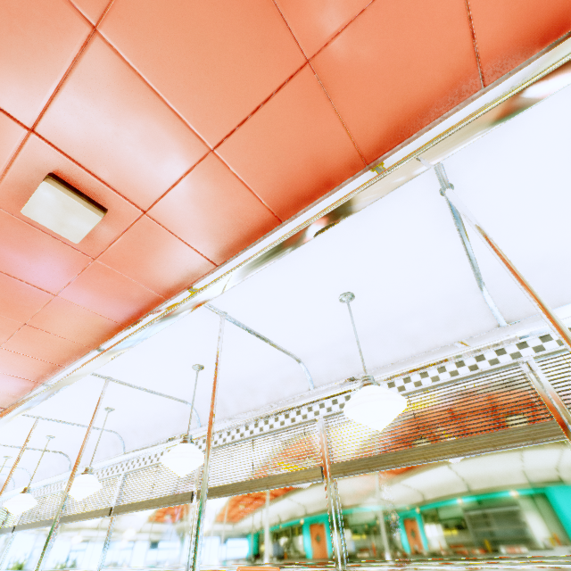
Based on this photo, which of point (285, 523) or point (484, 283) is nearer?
point (484, 283)

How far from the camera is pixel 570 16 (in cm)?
130

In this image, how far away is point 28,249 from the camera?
6.92 ft

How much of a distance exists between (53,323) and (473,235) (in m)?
3.80

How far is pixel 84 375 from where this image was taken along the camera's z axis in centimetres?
321

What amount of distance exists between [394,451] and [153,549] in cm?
357

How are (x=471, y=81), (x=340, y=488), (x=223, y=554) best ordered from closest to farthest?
1. (x=471, y=81)
2. (x=340, y=488)
3. (x=223, y=554)

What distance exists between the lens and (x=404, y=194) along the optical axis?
181cm

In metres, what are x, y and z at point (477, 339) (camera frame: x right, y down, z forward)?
(1.71, 0.48, 2.54)

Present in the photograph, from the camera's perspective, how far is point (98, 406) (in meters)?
3.26

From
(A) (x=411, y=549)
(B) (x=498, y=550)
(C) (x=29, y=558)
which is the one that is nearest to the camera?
(B) (x=498, y=550)

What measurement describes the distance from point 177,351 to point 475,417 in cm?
290

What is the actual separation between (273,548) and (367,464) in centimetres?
132

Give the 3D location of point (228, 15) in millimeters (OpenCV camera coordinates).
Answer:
(-244, -1161, 1229)

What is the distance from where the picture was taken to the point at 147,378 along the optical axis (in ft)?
11.7

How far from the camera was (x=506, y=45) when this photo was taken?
1360 mm

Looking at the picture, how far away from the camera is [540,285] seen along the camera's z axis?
241 cm

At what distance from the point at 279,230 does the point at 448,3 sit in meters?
1.35

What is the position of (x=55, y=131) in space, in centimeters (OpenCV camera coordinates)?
(-124, -83, 154)

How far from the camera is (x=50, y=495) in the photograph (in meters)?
6.02

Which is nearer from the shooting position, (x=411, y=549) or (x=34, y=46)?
(x=34, y=46)

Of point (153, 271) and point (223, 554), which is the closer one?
point (153, 271)

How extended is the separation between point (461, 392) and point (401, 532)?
49.1 inches
